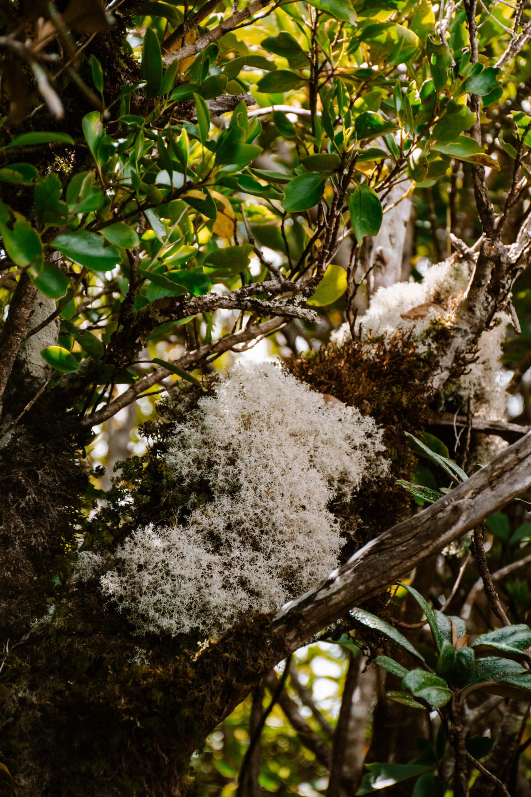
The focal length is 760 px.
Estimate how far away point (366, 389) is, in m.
0.826
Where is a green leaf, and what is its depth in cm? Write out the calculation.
Location: (384, 630)
Edge pixels: (352, 609), (423, 657)
Size in the image = sqrt((423 - 352)^2 + (657 - 609)^2) = 86 px
Physical size: about 7.4 cm
Distance = focal length * physical size / size in the image = 760 * 7.4 / 86 = 65.4 cm
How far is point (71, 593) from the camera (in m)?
0.653
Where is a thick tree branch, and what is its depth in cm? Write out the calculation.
Location: (185, 365)
Edge pixels: (81, 421), (283, 319)
Size in the image = sqrt((283 - 81)^2 + (421 - 319)^2) = 226 px
Physical size: about 24.5 cm
Distance = focal length * physical size / size in the image = 760 * 24.5 / 226 = 82.4 cm
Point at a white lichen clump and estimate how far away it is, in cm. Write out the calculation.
Location: (249, 504)
Edge pixels: (142, 631), (328, 404)
Size in the image = sqrt((328 - 142)^2 + (631 - 404)^2) = 293 px
Physical size: about 27.1 cm
Distance = focal length * physical size / size in the image = 760 * 27.1 / 293 = 70.3 cm
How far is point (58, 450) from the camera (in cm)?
71.4
